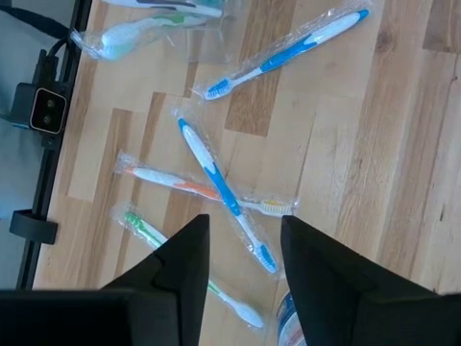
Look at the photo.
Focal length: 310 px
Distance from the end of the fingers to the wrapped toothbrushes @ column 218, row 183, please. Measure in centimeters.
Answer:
The gap from the gripper tips to the wrapped toothbrushes @ column 218, row 183 is around 21.3 centimeters.
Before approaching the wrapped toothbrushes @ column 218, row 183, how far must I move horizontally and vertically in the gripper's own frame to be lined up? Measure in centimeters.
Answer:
The in-plane displacement from the gripper axis to the wrapped toothbrushes @ column 218, row 183 amounts to 0.8 centimeters left and 6.6 centimeters down.
